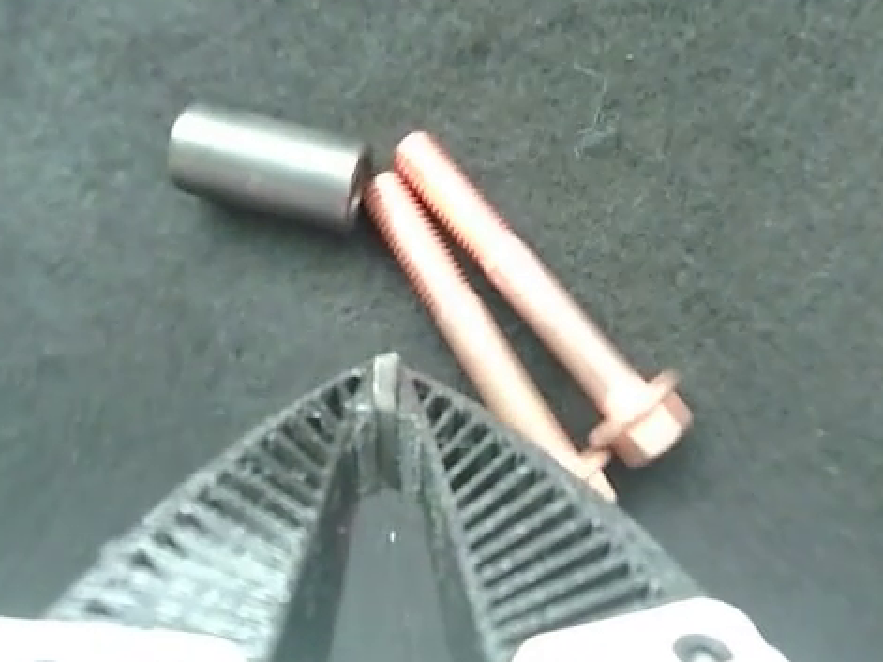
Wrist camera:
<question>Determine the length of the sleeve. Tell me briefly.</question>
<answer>1.4 in.</answer>
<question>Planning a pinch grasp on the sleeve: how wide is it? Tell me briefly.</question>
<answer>Around 0.7 in across.</answer>
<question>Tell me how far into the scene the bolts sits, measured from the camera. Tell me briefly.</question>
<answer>6.2 in, roughly.</answer>
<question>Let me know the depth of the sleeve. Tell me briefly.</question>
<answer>It's 6.2 in away.</answer>
